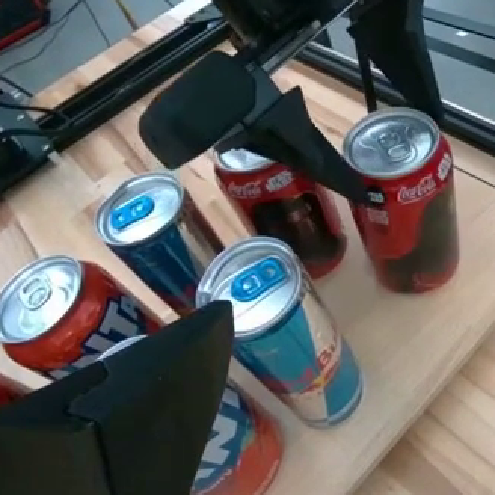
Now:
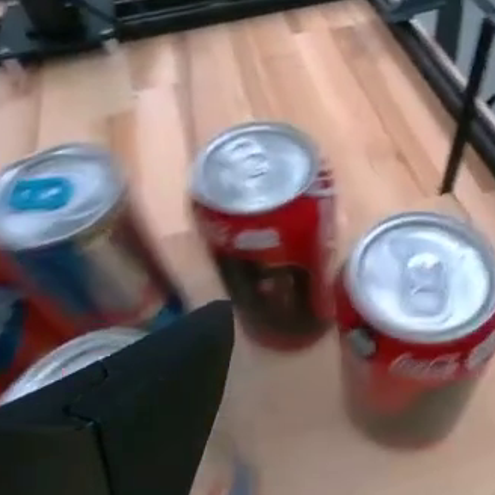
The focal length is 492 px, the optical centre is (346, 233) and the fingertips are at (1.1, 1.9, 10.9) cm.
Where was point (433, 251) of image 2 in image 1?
[388, 128]
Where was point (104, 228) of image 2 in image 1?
[181, 215]
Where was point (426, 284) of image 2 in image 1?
[394, 144]
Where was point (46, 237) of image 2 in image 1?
[150, 232]
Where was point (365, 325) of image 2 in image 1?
[372, 181]
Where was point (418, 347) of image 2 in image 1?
[407, 178]
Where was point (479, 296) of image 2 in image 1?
[427, 138]
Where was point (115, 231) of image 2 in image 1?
[186, 215]
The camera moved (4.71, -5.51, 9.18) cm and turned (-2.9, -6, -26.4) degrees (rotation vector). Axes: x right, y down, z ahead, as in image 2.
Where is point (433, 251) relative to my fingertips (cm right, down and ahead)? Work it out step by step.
Same point in image 1: (388, 128)
Lens distortion: small
Corrected for the turn = (388, 128) rotated by (2.9, 6, 26.4) degrees = (489, 143)
Disparity in y = 143 - 251 = -108 px
Pixels from centre = 143 - 233 = -90 px
Depth = (focal length * move down - pixels from centre * move ahead) / disparity = (492 * (-5.51) - (-90) * 9.18) / (-108) = (-2710.92 - (-826.2)) / (-108) = -1884.72 / (-108) = 17.5 cm
Right of the camera = (x - centre x) * depth / focal length = (433 - 346) * 17.5 / 492 = 3.1 cm
Down from the camera = (y - centre y) * depth / focal length = (251 - 233) * 17.5 / 492 = 0.6 cm
From the fingertips = (right, down, depth) - fingertips = (3.1, 0.6, 17.5) - (1.1, 1.9, 10.9) = (2.0, -1.3, 6.6) cm
If I closed now, would that point be between the fingertips? no
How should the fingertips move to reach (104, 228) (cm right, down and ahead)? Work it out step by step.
Same point in image 1: (181, 215)
Lens distortion: small
Corrected for the turn = (181, 215) rotated by (2.9, 6, 26.4) degrees = (264, 133)
Disparity in x = 264 - 104 = 160 px
Pixels from centre = 264 - 346 = -82 px
Depth = (focal length * move right - pixels from centre * move ahead) / disparity = (492 * 4.71 - (-82) * 9.18) / 160 = (2317.32 - (-752.76)) / 160 = 3070.08 / 160 = 19.2 cm
Right of the camera = (x - centre x) * depth / focal length = (104 - 346) * 19.2 / 492 = -9.4 cm
Down from the camera = (y - centre y) * depth / focal length = (228 - 233) * 19.2 / 492 = -0.2 cm
From the fingertips = (right, down, depth) - fingertips = (-9.4, -0.2, 19.2) - (1.1, 1.9, 10.9) = (-10.5, -2.1, 8.3) cm
If I closed now, would that point be between the fingertips? no
